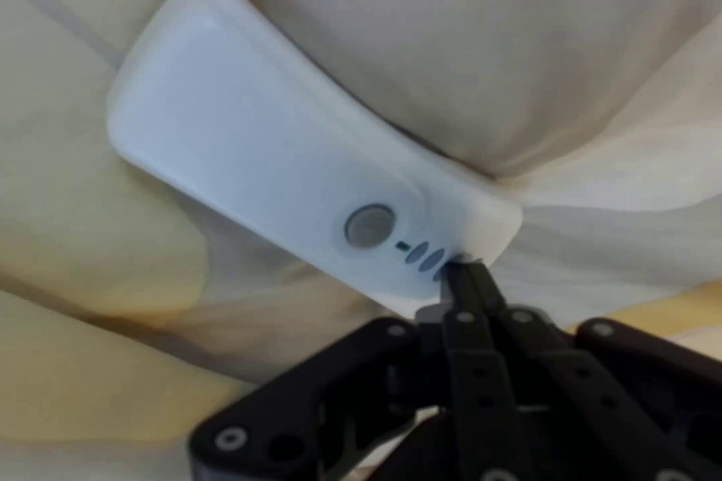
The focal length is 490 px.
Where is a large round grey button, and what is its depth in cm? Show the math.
Pixel: (370, 227)
Endpoints: (345, 238), (394, 214)
Apparent size = sqrt((394 - 345)**2 + (238 - 214)**2) = 55 px
True size ~ 1.5 cm
Distance from the camera = focal length * true size / apparent size = 490 * 1.5 / 55 = 13.4 cm
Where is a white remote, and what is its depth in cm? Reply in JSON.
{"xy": [262, 147], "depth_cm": 11.3}
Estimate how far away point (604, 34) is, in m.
0.118
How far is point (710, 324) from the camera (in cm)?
18.9
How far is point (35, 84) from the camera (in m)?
0.108
